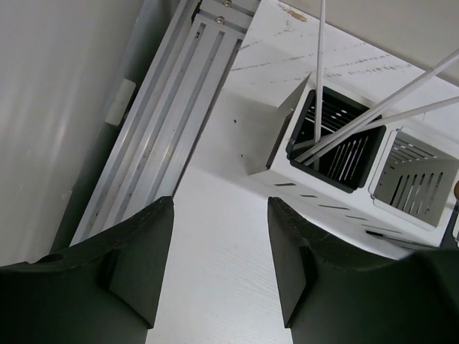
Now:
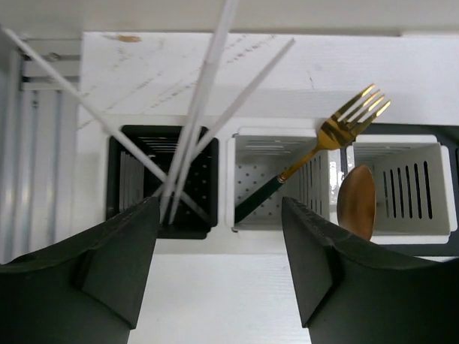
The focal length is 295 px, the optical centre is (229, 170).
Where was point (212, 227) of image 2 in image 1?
[358, 188]
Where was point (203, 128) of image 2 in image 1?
[379, 115]
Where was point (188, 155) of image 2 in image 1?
[357, 127]
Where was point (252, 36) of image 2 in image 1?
[393, 58]
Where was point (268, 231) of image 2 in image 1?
[395, 208]
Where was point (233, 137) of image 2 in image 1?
[396, 130]
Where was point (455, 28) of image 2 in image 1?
out of view
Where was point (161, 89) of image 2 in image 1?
[307, 68]
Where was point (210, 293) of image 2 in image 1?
hidden
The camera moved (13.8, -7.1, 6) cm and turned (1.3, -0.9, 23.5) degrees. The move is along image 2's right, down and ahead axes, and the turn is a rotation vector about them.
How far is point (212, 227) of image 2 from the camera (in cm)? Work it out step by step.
In image 1: (358, 188)
Lens distortion: small
Corrected for the turn = (358, 188) rotated by (-1.3, 0.9, -23.5) degrees = (361, 140)
Disparity in x = 361 − 212 = 149 px
Pixels from centre = 361 − 229 = 132 px
Depth = (focal length × move right − pixels from centre × move ahead) / disparity = (295 × 13.8 − 132 × 6) / 149 = (4071 − 792) / 149 = 3279 / 149 = 22.0 cm
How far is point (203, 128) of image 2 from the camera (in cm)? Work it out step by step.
In image 1: (379, 115)
Lens distortion: small
Corrected for the turn = (379, 115) rotated by (-1.3, 0.9, -23.5) degrees = (351, 65)
Disparity in x = 351 − 203 = 148 px
Pixels from centre = 351 − 229 = 122 px
Depth = (focal length × move right − pixels from centre × move ahead) / disparity = (295 × 13.8 − 122 × 6) / 148 = (4071 − 732) / 148 = 3339 / 148 = 22.6 cm
